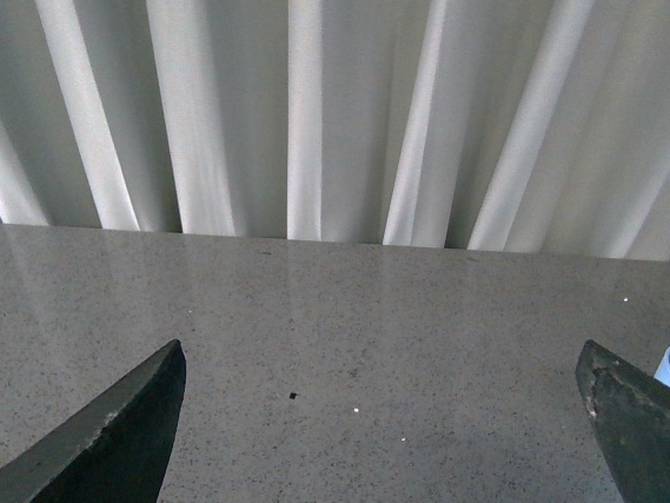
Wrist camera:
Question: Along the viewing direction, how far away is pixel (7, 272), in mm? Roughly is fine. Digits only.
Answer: 581

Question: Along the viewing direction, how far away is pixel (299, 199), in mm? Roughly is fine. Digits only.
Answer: 635

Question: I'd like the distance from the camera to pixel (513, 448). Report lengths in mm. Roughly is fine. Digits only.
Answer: 387

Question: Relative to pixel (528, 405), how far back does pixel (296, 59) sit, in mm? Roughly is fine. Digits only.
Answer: 96

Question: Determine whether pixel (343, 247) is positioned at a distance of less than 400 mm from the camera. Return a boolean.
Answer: false

